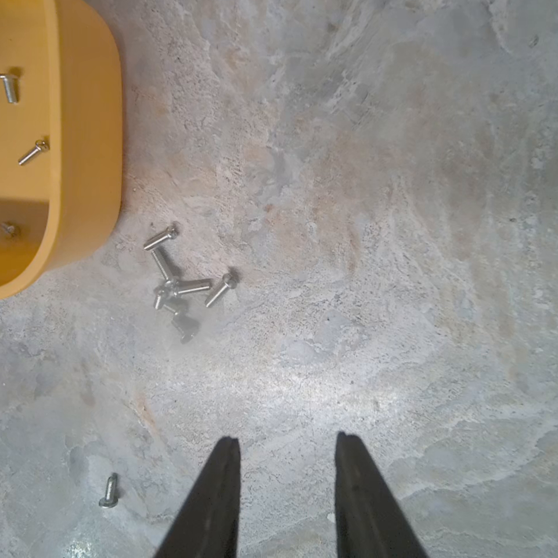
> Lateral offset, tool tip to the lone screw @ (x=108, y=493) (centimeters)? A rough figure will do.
Left by 12 centimeters
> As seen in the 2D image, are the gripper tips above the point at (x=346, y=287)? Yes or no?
No
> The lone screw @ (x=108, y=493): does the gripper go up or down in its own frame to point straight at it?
Down
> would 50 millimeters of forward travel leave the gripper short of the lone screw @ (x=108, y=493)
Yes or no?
Yes
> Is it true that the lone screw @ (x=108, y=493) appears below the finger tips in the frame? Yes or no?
Yes
